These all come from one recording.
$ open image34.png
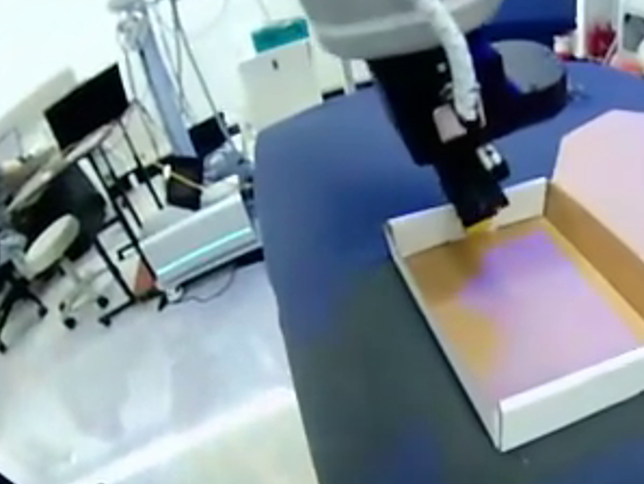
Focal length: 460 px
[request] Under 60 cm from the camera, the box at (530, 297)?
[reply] Yes
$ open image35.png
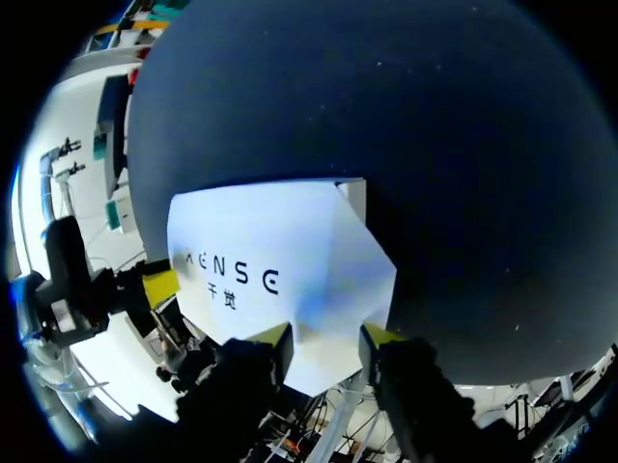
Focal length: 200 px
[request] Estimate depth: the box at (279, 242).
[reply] 11.0 cm
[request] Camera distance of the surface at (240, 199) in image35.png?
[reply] 12.8 cm
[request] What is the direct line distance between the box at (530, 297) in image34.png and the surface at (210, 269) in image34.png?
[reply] 169.1 cm
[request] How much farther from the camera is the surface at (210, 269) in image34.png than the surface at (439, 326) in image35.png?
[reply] 172.9 cm
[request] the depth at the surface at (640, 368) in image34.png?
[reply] 19.3 cm
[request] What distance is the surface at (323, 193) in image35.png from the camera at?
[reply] 10.2 cm
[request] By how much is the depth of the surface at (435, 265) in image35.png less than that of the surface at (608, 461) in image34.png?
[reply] 5.8 cm
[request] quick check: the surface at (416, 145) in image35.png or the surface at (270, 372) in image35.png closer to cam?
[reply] The surface at (270, 372) in image35.png
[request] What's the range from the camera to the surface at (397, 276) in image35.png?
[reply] 14.2 cm
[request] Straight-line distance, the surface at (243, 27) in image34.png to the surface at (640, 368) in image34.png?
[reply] 320.2 cm
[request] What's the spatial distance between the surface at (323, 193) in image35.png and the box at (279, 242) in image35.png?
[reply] 3.6 cm
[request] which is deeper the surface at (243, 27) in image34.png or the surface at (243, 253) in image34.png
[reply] The surface at (243, 27) in image34.png
